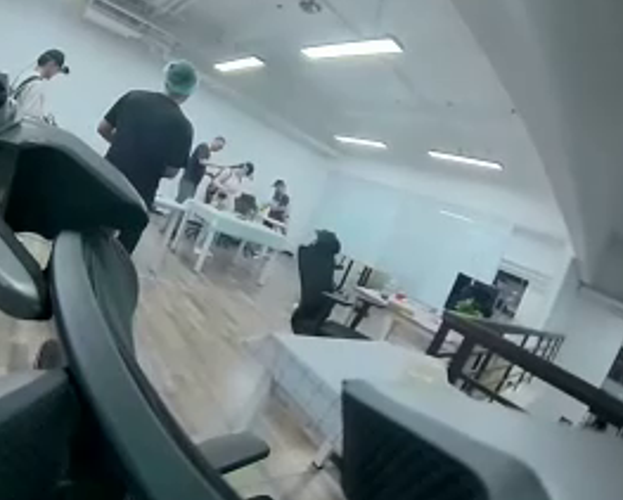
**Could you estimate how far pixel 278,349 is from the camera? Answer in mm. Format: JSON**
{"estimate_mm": 1179}

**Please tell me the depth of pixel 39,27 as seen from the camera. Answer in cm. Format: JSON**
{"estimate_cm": 359.1}

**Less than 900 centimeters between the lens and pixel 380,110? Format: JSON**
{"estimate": true}

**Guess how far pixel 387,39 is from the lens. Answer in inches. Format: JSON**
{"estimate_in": 109.9}

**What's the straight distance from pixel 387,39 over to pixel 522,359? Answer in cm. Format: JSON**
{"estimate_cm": 254.4}

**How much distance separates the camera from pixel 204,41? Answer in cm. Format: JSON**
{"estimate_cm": 507.5}

